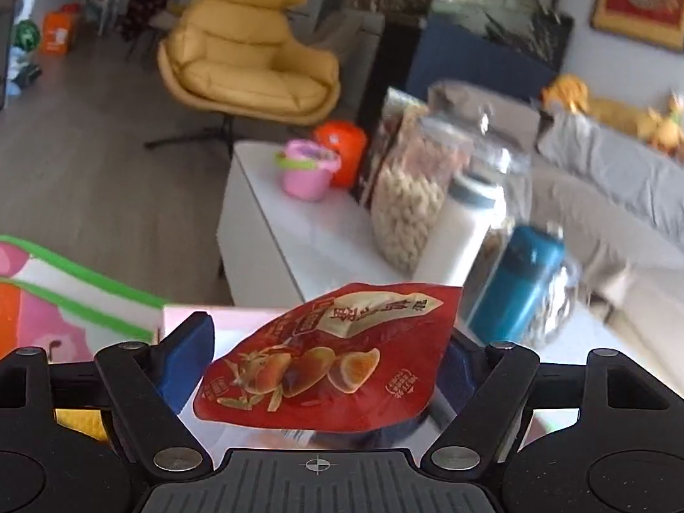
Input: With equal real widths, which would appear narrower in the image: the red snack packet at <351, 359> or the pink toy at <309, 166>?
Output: the pink toy
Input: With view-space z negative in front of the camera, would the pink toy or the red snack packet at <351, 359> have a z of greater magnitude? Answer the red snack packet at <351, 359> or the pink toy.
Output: the pink toy
